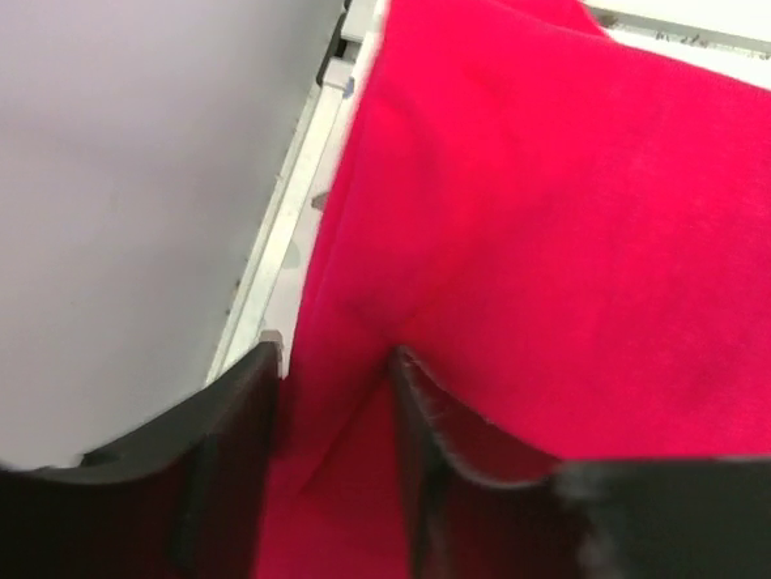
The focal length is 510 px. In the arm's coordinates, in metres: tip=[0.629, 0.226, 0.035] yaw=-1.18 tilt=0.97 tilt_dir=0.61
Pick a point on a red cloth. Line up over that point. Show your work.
Red cloth: at (545, 220)
Going straight down, the gripper lands at: (333, 353)
Offset right in the picture ≈ 0.058 m
Offset up in the picture ≈ 0.037 m
Picture right, in the arm's axes = (cos(yaw), sin(yaw)) = (cos(-1.18), sin(-1.18)) = (0.381, -0.925)
Picture up, in the arm's axes = (-sin(yaw), cos(yaw)) = (0.925, 0.381)
Move = offset right × picture right + offset up × picture up = 0.058 × (0.381, -0.925) + 0.037 × (0.925, 0.381) = (0.056, -0.040) m
Target = tip + move = (0.629, 0.226) + (0.056, -0.040) = (0.685, 0.186) m
Distance to move = √(0.056² + (-0.040)²) = 0.069 m
Lined up before moving (within 0.02 m)? 0.069 ≥ 0.02, so no
